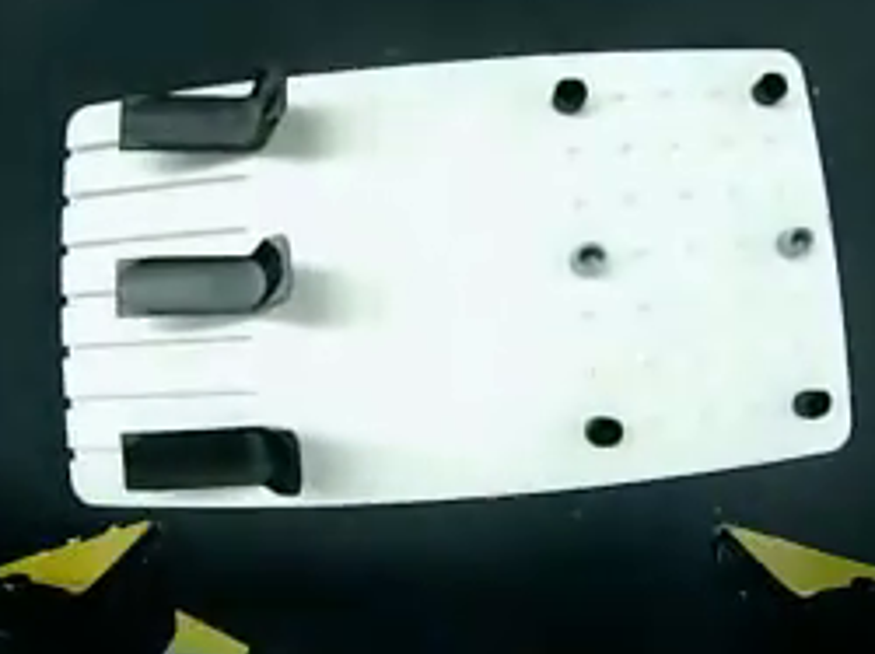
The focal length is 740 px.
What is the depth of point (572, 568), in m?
0.251
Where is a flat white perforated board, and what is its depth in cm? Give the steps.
Pixel: (467, 264)
Edges: (430, 63), (464, 499)
Span in pixels = √((464 − 430)² + (499 − 63)²) = 437 px
Real span ≈ 16.0 cm
Depth = focal length × real span ÷ span in pixels = 740 × 16.0 ÷ 437 = 27.1 cm
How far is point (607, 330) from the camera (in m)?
0.255
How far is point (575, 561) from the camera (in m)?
0.251
